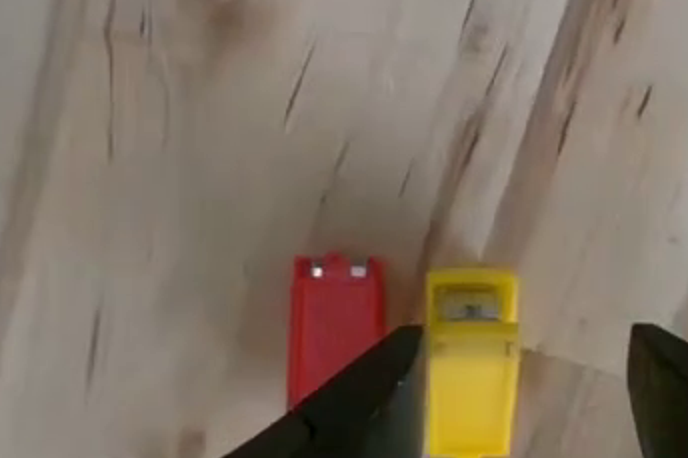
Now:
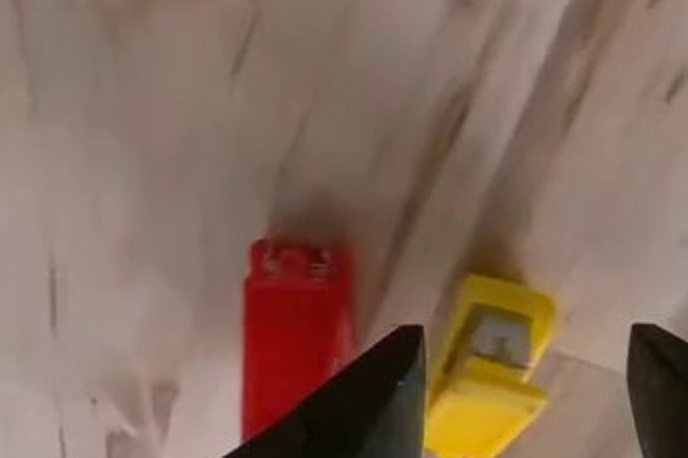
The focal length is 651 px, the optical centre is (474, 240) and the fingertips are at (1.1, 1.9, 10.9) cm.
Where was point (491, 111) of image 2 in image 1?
[497, 136]
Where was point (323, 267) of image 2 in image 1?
[363, 271]
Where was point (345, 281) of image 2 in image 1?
[380, 286]
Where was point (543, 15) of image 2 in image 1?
[533, 56]
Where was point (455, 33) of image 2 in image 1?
[466, 73]
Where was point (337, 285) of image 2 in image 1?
[375, 285]
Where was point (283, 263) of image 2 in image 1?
[327, 268]
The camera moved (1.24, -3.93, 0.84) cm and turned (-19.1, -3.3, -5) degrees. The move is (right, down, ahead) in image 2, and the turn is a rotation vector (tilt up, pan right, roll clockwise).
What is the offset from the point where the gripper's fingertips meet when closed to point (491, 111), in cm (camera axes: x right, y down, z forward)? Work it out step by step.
In image 1: (497, 136)
Lens distortion: small
Without the rotation = (497, 136) rotated by (19.1, 3.3, 5) degrees = (560, -105)
Disparity in y = -105 − 111 = -216 px
Pixels from centre = -105 − 240 = -345 px
Depth = (focal length × move down − pixels from centre × move ahead) ÷ disparity = (651 × (-3.93) − (-345) × 0.84) ÷ (-216) = (-2558.43 − (-289.8)) ÷ (-216) = -2268.63 ÷ (-216) = 10.5 cm
Right of the camera = (x − centre x) × depth ÷ focal length = (491 − 474) × 10.5 ÷ 651 = 0.3 cm
Down from the camera = (y − centre y) × depth ÷ focal length = (111 − 240) × 10.5 ÷ 651 = -2.1 cm
Offset = (right, down, depth) − fingertips = (0.3, -2.1, 10.5) − (1.1, 1.9, 10.9) = (-0.8, -4.0, -0.4) cm
Is that point where the fingertips would close? no
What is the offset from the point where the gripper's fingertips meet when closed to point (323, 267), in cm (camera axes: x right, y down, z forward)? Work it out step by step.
In image 1: (363, 271)
Lens distortion: small
Without the rotation = (363, 271) rotated by (19.1, 3.3, 5) degrees = (405, 41)
Disparity in y = 41 − 267 = -226 px
Pixels from centre = 41 − 240 = -199 px
Depth = (focal length × move down − pixels from centre × move ahead) ÷ disparity = (651 × (-3.93) − (-199) × 0.84) ÷ (-226) = (-2558.43 − (-167.16)) ÷ (-226) = -2391.27 ÷ (-226) = 10.6 cm
Right of the camera = (x − centre x) × depth ÷ focal length = (323 − 474) × 10.6 ÷ 651 = -2.5 cm
Down from the camera = (y − centre y) × depth ÷ focal length = (267 − 240) × 10.6 ÷ 651 = 0.4 cm
Offset = (right, down, depth) − fingertips = (-2.5, 0.4, 10.6) − (1.1, 1.9, 10.9) = (-3.6, -1.5, -0.3) cm
Is that point where the fingertips would close? maybe
